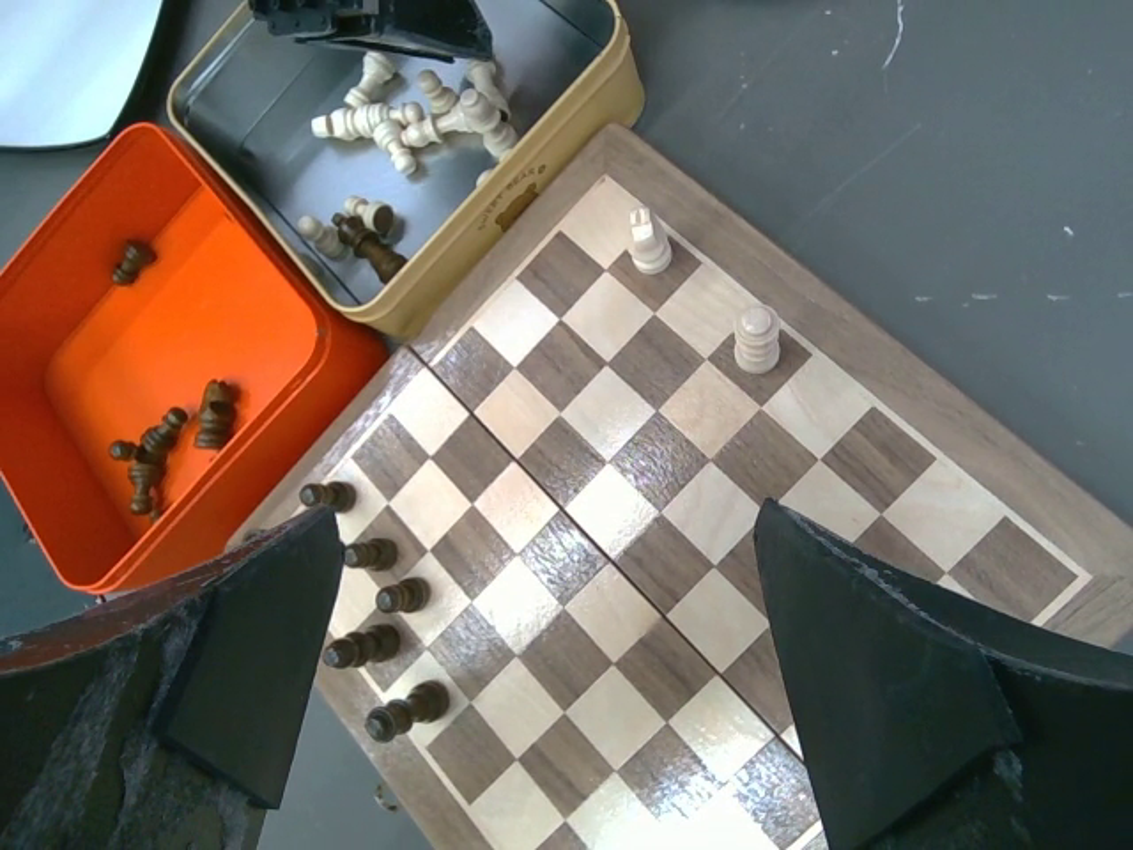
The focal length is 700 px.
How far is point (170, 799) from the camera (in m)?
0.08
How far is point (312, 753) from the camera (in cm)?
34.3
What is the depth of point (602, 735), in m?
0.28
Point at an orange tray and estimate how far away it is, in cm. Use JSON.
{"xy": [100, 355], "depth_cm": 41.7}
